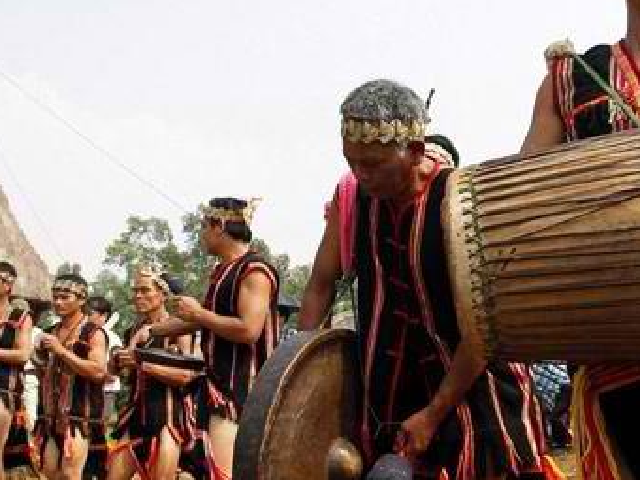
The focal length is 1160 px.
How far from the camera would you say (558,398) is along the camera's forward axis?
11.2m

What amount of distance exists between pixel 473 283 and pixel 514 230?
13 cm

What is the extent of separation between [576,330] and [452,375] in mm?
856

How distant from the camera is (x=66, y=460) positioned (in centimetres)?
772

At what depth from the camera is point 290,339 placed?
3.02 metres

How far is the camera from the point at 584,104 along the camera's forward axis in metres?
2.71

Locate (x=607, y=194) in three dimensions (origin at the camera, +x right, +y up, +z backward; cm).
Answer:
(56, 9, -226)

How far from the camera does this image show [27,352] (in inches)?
332

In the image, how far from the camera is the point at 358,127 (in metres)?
3.15

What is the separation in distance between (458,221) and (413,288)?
1.05 metres

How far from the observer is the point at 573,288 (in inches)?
89.8

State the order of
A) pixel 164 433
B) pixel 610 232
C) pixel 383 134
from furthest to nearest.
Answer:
pixel 164 433 → pixel 383 134 → pixel 610 232

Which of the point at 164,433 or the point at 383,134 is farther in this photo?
the point at 164,433

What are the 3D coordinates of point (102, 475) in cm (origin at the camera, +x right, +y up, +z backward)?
(-151, -164, -815)

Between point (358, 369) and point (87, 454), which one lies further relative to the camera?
point (87, 454)

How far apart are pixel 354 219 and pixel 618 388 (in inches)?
48.2

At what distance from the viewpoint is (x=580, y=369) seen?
263cm

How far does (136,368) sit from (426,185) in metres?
4.14

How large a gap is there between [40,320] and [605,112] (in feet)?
86.7

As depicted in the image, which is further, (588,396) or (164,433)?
(164,433)

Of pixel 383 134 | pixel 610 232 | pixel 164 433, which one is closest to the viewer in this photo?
pixel 610 232

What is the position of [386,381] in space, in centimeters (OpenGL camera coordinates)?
(19, -40, -334)

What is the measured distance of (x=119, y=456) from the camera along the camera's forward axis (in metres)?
7.08
